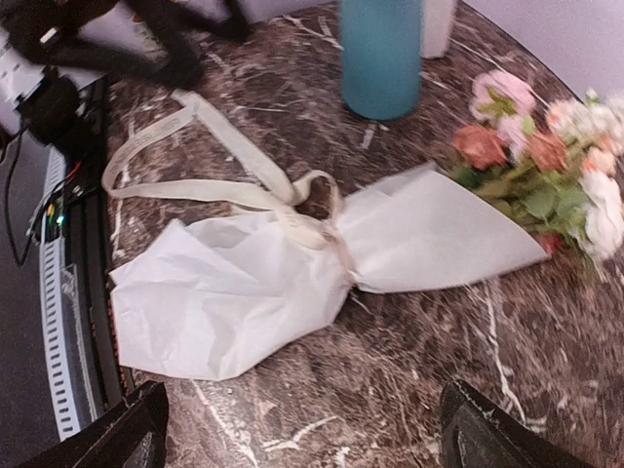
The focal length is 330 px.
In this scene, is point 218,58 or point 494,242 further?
point 218,58

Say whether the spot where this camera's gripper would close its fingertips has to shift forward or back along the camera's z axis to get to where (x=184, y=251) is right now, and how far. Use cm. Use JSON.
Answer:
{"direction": "forward", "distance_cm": 12.9}

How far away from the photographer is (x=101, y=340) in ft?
1.002

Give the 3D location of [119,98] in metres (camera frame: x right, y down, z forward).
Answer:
(-0.318, -0.235, 0.487)

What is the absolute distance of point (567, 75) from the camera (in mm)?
394

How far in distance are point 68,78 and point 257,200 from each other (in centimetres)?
31.8

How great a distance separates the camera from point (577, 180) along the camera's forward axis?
9.57 inches

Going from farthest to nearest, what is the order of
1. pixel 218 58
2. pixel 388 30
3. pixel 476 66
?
pixel 218 58
pixel 476 66
pixel 388 30

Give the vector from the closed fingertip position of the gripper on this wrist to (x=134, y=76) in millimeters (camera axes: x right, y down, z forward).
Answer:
(-64, -112, 12)

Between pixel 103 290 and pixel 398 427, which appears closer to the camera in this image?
pixel 398 427

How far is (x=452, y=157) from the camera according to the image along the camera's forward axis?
35.0cm

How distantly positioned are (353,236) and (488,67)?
38.2cm

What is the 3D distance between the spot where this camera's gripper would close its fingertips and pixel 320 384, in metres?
0.192

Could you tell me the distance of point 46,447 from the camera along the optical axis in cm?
25.1

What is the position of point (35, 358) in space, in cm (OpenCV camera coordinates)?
(-33.1, 15.3, 30.2)

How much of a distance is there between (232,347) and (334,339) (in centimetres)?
8.9

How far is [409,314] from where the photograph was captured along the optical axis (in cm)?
28.5

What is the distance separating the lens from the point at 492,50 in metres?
0.431

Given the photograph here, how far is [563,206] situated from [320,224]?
0.227 m

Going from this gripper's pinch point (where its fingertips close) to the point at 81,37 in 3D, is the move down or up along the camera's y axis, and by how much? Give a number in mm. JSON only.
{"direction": "up", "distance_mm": 130}

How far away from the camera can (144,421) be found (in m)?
0.077

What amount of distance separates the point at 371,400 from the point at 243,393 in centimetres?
11.3

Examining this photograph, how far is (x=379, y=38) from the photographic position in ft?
0.917

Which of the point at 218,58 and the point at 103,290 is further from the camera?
the point at 218,58

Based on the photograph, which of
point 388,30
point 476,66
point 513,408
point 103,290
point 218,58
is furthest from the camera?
point 218,58

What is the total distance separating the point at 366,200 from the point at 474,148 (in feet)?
0.373

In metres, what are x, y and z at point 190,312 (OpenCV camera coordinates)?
(-0.094, 0.065, 0.264)
